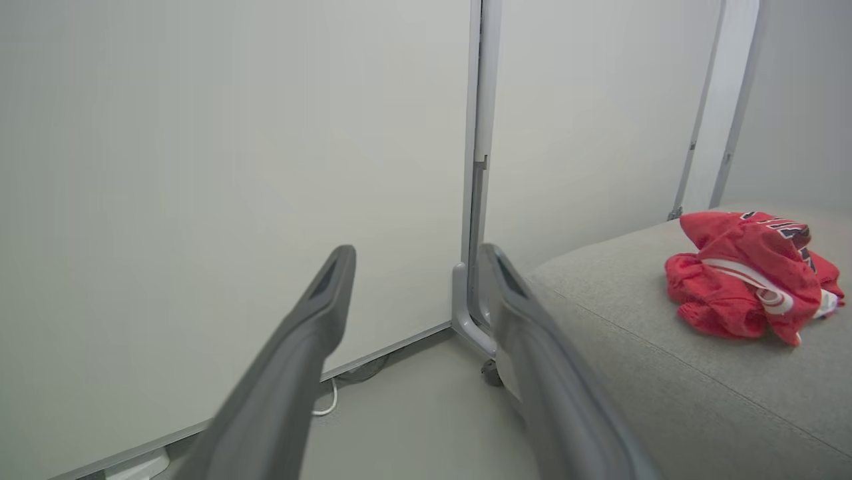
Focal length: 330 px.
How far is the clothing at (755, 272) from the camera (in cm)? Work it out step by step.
Real span: about 14.3 cm
Opposite edges: (748, 338), (762, 212)
Span in pixels = sqrt((762 - 748)^2 + (338 - 212)^2) = 127 px
Distance from the camera = focal length * real span / span in pixels = 330 * 14.3 / 127 = 37.2 cm
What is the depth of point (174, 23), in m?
0.41
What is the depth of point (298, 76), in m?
0.51
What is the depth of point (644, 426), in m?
0.38
